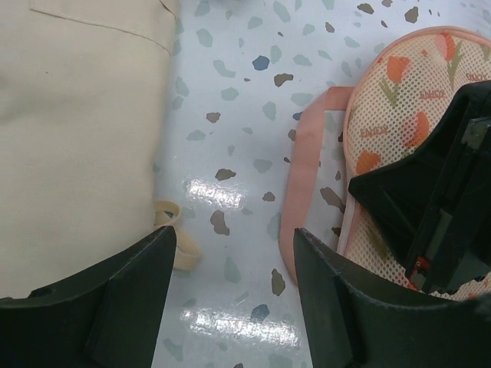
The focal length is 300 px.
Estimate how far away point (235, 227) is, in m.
0.219
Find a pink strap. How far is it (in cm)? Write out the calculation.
Pixel: (302, 176)
Edges: (282, 255), (330, 88)
Apparent size = sqrt((330 - 282)^2 + (255 - 88)^2) = 174 px
Real size ≈ 14.2 cm
Distance from the camera = focal length * real size / apparent size = 300 * 14.2 / 174 = 24.5 cm
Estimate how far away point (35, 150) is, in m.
0.148
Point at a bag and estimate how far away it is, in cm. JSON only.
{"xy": [404, 92], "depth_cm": 23.1}
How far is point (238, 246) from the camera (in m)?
0.218
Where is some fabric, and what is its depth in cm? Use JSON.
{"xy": [84, 64], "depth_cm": 16.1}
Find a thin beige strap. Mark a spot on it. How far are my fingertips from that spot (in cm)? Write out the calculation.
Where the fingertips would meet: pixel (233, 235), depth ≈ 14.8 cm
Thin beige strap: pixel (188, 252), depth ≈ 19.8 cm
Forward = object depth - fingertip depth = 19.8 - 14.8 = 5.0 cm
Right of the fingertips ≈ -3.3 cm
Down from the fingertips ≈ 1.9 cm
Distance = sqrt(forward^2 + right^2 + down^2) = sqrt(5.0^2 + (-3.3)^2 + 1.9^2) = 6.3 cm
